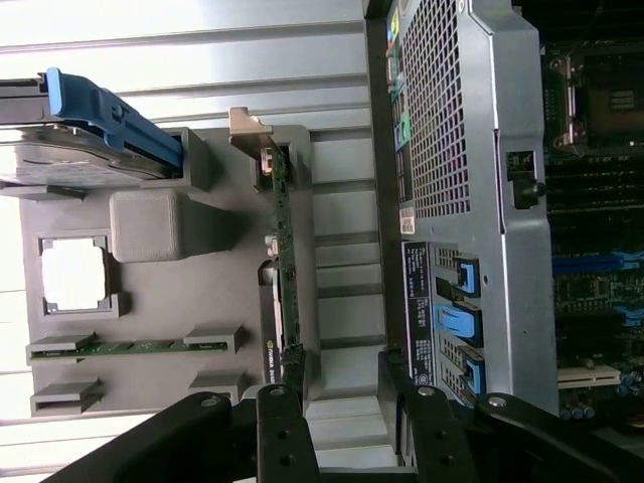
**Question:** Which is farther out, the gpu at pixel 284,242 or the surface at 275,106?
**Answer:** The surface at 275,106.

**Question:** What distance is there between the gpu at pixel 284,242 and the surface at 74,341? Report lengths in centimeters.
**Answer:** About 17.3 cm, straight-line.

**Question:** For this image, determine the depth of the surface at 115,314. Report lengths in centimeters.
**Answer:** The depth is 28.5 cm.

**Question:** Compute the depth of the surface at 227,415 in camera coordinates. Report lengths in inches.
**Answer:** I'd estimate 3.8 in.

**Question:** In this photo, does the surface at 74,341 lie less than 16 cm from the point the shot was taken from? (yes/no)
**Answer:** no

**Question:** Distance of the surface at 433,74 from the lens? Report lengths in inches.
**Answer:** Roughly 7.6 in.

